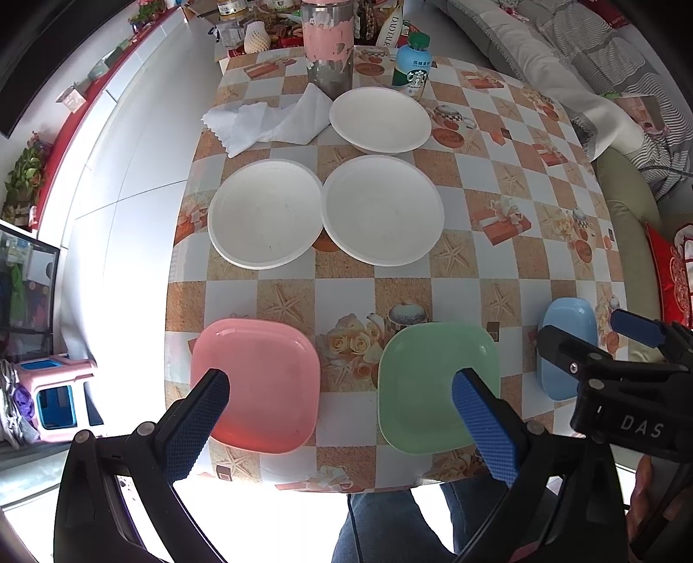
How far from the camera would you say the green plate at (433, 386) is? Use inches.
approx. 11.9 in
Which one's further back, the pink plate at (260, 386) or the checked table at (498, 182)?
the checked table
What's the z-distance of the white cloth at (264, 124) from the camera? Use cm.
approx. 33.5 cm
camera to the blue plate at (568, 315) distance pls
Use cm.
approx. 31.7 cm
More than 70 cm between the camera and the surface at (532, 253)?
no
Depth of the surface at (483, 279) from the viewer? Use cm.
approx. 33.1 cm
